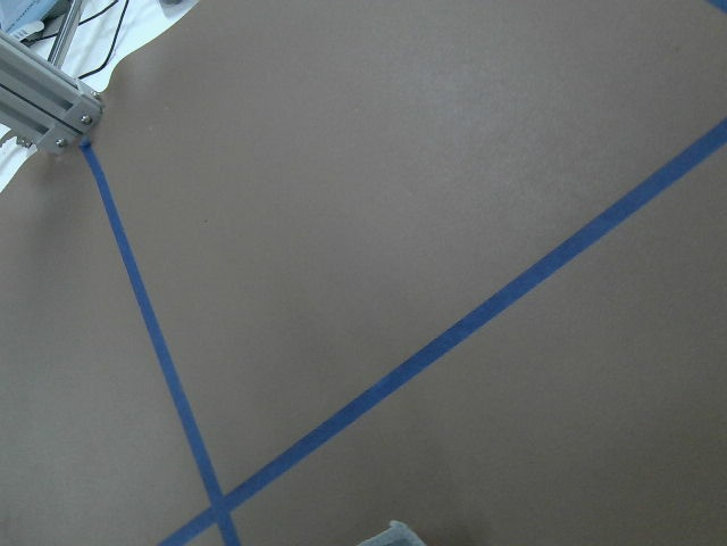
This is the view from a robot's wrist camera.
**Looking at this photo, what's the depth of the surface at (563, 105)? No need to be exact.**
303mm

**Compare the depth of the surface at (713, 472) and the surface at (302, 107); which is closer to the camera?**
the surface at (713, 472)

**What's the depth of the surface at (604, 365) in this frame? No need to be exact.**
254mm

